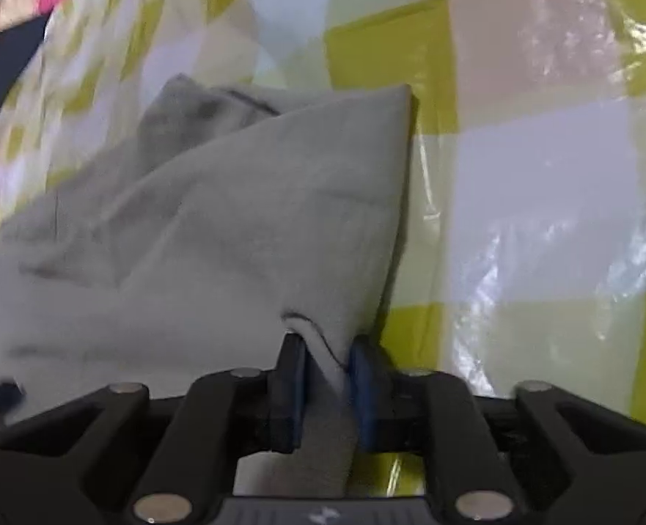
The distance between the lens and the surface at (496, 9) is 6.7 inches.
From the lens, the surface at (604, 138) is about 5.3 inches away.
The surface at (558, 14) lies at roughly 6.0 inches from the camera.
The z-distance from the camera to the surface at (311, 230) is 6.3 inches.
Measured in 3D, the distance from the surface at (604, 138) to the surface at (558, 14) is 2.0 inches.
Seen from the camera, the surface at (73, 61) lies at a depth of 20.1 inches.
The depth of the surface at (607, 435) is 3.0 inches.
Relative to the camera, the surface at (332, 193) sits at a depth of 6.3 inches.
